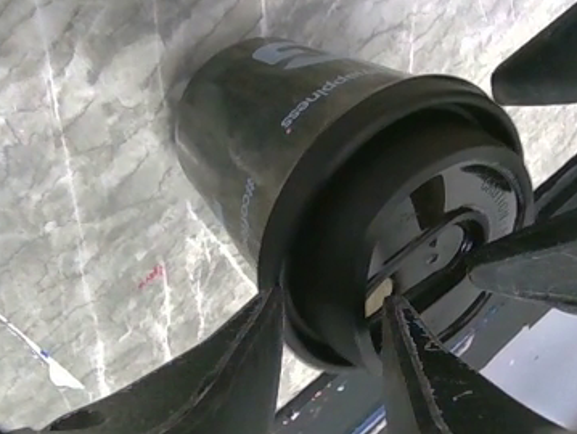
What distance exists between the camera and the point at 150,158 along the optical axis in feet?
0.773

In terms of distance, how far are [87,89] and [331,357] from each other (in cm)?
11.7

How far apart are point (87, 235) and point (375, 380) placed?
218mm

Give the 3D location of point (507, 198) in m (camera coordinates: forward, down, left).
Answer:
(0.170, -0.005, -0.061)

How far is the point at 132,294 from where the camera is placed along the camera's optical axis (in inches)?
10.18

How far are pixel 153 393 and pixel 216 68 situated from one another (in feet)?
0.477

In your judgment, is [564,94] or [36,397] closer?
[564,94]

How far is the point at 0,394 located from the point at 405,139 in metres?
0.187

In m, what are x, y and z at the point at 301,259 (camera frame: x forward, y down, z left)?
(0.160, 0.011, -0.004)

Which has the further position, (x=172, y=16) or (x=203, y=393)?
(x=172, y=16)

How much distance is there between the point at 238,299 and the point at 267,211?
0.132 m

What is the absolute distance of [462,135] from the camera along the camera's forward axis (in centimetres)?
15.4

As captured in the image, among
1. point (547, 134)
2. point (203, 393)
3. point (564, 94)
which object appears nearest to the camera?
point (203, 393)

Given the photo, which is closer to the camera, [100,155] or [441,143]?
[441,143]

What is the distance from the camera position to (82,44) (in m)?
0.205

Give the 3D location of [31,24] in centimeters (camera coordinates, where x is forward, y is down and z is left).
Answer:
(19.5, -5.7, 7.5)

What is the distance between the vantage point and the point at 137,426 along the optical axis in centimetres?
7.5

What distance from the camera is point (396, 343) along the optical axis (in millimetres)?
111

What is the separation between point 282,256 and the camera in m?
0.161

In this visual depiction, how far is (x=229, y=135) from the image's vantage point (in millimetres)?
192

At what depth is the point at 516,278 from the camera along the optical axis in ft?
0.488

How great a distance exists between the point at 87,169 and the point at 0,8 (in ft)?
0.189

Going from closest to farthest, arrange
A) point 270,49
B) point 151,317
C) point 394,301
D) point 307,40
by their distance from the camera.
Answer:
point 394,301, point 270,49, point 307,40, point 151,317
